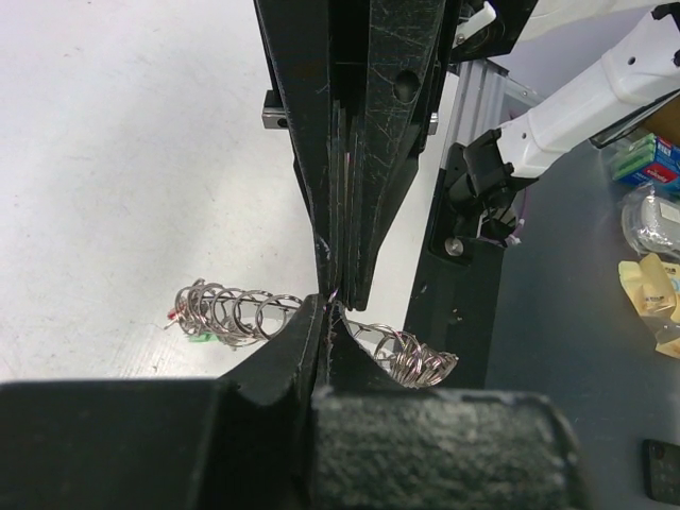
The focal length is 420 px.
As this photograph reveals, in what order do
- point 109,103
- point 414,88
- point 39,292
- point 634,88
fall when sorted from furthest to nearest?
point 109,103 > point 39,292 > point 634,88 > point 414,88

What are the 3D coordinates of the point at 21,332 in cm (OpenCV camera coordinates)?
(-33.0, 7.5, 43.1)

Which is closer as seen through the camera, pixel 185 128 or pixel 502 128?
pixel 502 128

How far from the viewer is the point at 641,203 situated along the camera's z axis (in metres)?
0.710

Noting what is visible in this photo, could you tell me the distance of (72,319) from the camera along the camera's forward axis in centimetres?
44.9

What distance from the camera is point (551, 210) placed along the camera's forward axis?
0.699 meters

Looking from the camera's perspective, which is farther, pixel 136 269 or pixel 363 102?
pixel 136 269

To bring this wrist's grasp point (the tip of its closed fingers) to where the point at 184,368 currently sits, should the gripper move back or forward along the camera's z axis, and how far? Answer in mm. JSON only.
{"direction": "forward", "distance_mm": 318}

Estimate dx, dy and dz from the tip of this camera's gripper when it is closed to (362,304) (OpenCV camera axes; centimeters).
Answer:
(1.4, -0.1, 0.4)

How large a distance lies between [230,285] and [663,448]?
0.667 metres

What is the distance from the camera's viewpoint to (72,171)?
0.493 meters

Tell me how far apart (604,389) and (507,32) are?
1.958 feet

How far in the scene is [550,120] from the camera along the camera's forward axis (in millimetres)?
435

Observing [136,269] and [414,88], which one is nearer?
[414,88]

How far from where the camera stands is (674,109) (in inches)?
31.05

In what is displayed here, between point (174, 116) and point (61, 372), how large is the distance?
33.8 cm

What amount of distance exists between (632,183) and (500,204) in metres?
0.386

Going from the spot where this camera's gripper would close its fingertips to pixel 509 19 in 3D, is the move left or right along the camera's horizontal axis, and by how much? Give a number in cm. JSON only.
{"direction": "right", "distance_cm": 9.7}

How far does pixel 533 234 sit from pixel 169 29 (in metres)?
0.631

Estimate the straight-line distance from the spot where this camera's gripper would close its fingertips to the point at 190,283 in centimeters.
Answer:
38.6

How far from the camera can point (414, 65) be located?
0.392 feet

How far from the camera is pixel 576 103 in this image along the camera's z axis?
41.0 centimetres

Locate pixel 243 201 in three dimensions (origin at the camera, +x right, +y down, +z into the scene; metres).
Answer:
(-0.122, -0.076, 0.544)

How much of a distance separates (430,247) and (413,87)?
49.5 cm

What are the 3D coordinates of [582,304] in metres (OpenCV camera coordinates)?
(0.390, 0.071, 0.660)

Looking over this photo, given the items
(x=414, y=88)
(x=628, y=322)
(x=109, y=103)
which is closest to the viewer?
(x=414, y=88)

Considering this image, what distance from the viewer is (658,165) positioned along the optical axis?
2.305ft
